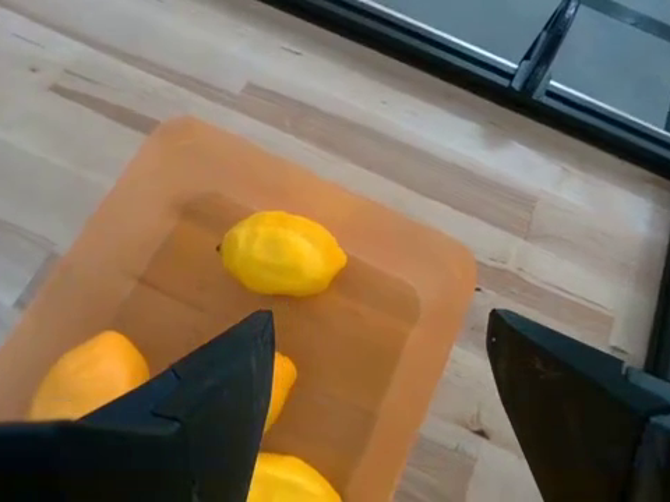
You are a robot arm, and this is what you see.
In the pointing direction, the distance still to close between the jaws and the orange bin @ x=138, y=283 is 0.16m.
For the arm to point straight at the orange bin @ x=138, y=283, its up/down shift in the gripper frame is 0.06m down.
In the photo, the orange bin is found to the left of the gripper.
